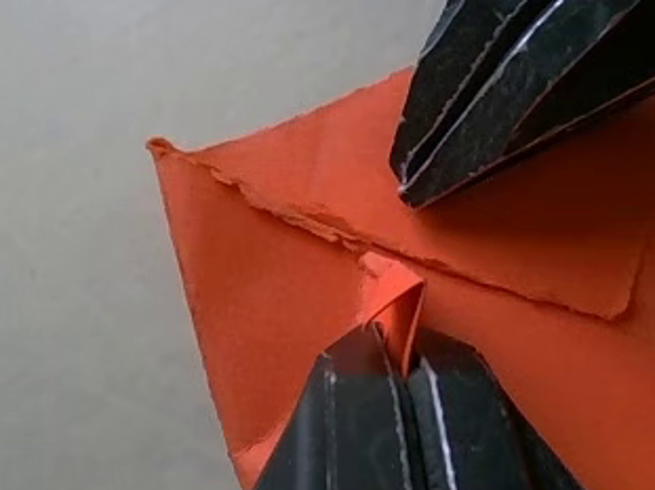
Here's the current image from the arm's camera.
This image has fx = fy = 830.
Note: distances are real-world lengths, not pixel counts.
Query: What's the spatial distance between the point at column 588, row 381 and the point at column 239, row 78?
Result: Estimated: 83 mm.
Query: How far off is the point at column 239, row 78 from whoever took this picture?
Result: It's 150 mm away.
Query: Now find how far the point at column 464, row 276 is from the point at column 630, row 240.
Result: I'd say 23 mm.
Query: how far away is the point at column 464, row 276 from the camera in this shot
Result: About 110 mm from the camera.
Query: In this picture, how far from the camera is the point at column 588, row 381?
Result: It's about 100 mm away.
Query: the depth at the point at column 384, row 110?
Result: 132 mm, roughly.
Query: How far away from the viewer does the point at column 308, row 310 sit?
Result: The camera is 114 mm from the point at column 308, row 310.
